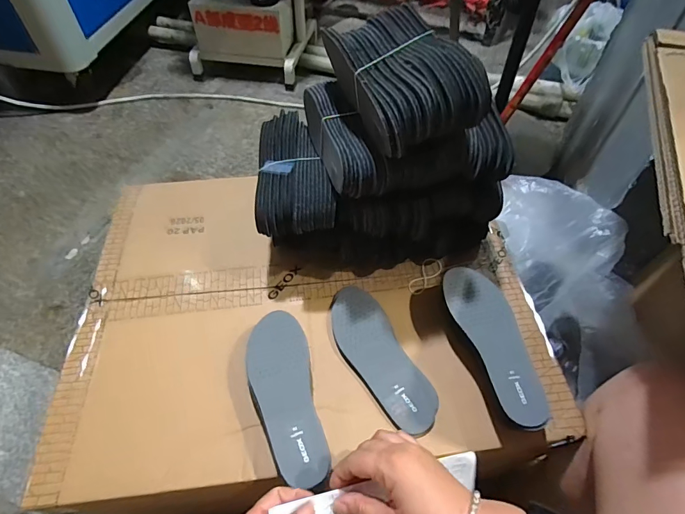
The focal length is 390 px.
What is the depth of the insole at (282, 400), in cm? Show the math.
Endpoints: (270, 312), (306, 490)
Actual size ≈ 19.7 cm
Apparent size = √((306 − 270)² + (490 − 312)²) = 182 px
Distance = focal length × actual size / apparent size = 390 × 19.7 / 182 = 42.2 cm
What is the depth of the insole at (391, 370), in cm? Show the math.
Endpoints: (336, 293), (428, 432)
Actual size ≈ 20.7 cm
Apparent size = √((428 − 336)² + (432 − 293)²) = 167 px
Distance = focal length × actual size / apparent size = 390 × 20.7 / 167 = 48.3 cm
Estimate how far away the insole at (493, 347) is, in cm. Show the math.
Endpoints: (455, 267), (542, 427)
Actual size ≈ 21.0 cm
Apparent size = √((542 − 455)² + (427 − 267)²) = 182 px
Distance = focal length × actual size / apparent size = 390 × 21.0 / 182 = 45.0 cm
